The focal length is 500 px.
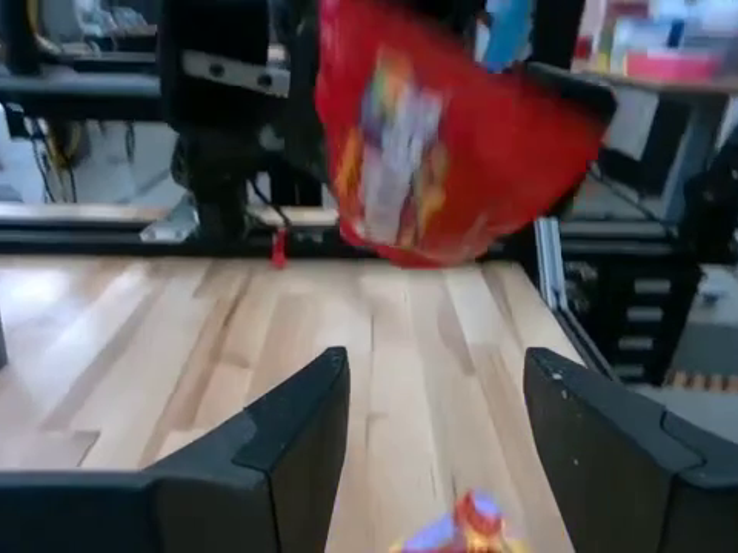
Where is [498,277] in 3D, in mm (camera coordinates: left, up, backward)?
(-148, -1, -561)

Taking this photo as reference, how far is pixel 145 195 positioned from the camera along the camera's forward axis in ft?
11.050

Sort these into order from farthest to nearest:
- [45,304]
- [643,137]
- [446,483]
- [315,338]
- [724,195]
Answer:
1. [643,137]
2. [724,195]
3. [45,304]
4. [315,338]
5. [446,483]

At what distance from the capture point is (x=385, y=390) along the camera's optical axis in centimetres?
37.7

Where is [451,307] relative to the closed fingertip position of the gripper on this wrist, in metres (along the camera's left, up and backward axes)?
(-0.066, -0.011, -0.384)

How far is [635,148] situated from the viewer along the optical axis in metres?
3.409

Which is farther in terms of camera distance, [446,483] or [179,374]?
[179,374]

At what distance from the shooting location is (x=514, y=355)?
16.61 inches

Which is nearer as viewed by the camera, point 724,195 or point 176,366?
point 176,366

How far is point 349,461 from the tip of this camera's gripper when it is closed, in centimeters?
22.9

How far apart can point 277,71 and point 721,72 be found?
2017 mm

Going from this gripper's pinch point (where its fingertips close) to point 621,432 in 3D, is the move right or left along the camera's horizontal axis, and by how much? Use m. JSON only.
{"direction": "right", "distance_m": 0.019}

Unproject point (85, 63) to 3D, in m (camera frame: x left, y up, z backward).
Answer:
(0.536, 0.403, -0.965)

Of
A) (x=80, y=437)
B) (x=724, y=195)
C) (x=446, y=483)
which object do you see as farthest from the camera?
(x=724, y=195)

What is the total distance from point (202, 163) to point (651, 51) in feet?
6.511

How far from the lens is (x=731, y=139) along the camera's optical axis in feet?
1.815

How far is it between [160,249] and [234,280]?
0.110 meters

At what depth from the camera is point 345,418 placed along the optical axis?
9.6 cm

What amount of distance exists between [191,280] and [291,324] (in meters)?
0.145

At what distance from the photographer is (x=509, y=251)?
591mm

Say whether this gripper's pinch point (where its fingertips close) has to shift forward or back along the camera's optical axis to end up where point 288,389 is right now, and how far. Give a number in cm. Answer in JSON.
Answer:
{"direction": "back", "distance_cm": 2.5}

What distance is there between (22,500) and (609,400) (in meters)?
0.075

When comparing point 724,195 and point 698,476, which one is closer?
point 698,476

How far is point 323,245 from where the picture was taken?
58.3 cm

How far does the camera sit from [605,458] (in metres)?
0.071

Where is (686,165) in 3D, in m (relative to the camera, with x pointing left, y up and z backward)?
(-1.331, 0.468, -2.015)

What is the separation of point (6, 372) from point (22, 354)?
2.4 centimetres
